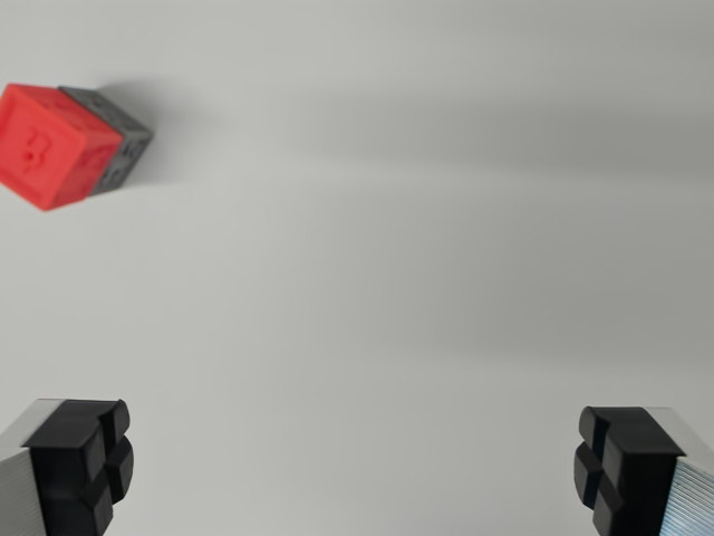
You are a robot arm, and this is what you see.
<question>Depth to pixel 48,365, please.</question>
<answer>476 millimetres</answer>
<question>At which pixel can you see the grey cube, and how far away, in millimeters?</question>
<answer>131,137, 394 millimetres</answer>
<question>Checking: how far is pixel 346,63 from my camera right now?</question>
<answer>422 millimetres</answer>
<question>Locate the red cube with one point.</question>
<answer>54,145</answer>
